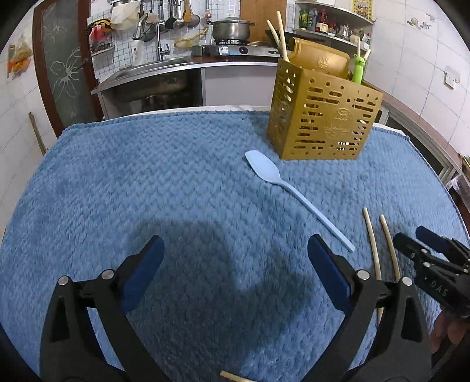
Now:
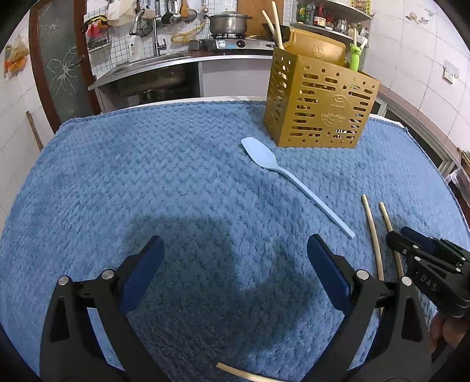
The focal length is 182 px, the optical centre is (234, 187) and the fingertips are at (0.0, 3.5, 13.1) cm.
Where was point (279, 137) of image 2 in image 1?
[283, 150]
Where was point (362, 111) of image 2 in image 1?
[365, 123]
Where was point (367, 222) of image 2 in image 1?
[367, 235]
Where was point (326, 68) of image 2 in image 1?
[331, 81]
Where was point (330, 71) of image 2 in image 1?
[334, 84]
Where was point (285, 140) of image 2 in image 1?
[288, 153]
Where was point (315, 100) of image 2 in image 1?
[318, 113]
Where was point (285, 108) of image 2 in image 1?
[289, 121]
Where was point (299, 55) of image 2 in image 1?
[304, 68]
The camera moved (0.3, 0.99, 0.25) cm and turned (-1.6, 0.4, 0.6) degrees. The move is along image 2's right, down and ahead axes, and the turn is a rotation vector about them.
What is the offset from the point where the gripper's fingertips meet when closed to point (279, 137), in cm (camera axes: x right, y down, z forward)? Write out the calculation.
Same point in image 1: (283, 150)
Lens distortion: small
With the camera's turn undone = (283, 150) rotated by (1.6, -0.4, -0.6) degrees = (282, 144)
Shift in y = 144 - 137 = 7 px, too small to triangulate
Depth by eye: about 23.0 cm
Right of the camera: about 6.0 cm
Down from the camera: about -6.6 cm
Offset = (right, down, depth) - fingertips = (6.0, -6.6, 23.0) - (0.0, 3.5, 13.1) = (6.0, -10.1, 9.9) cm
Would closing now pinch that exact spot? no
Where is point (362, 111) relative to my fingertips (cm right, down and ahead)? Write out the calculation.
Same point in image 1: (365, 123)
Lens distortion: too large to triangulate
Depth by eye: about 20.4 cm
Right of the camera: about 19.1 cm
Down from the camera: about -11.3 cm
Offset = (right, down, depth) - fingertips = (19.1, -11.3, 20.4) - (0.0, 3.5, 13.1) = (19.1, -14.8, 7.3) cm
Would closing now pinch that exact spot? no
